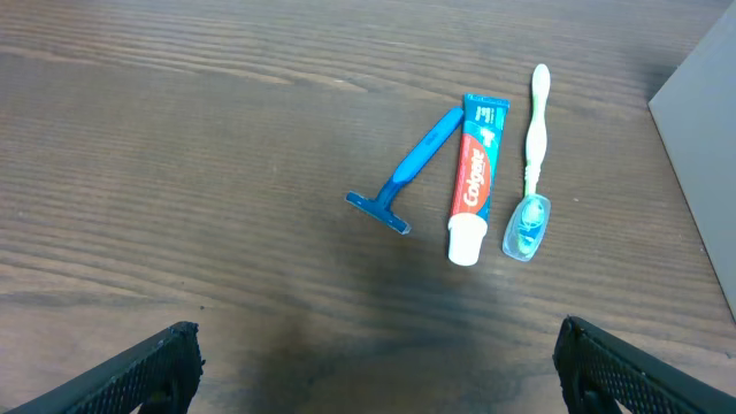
distance, fingertips to the toothpaste tube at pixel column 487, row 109: 0.221 m
the blue ridged handle L-R distance from jaws: 0.031 m to the right
the blue ridged handle camera distance: 0.238 m
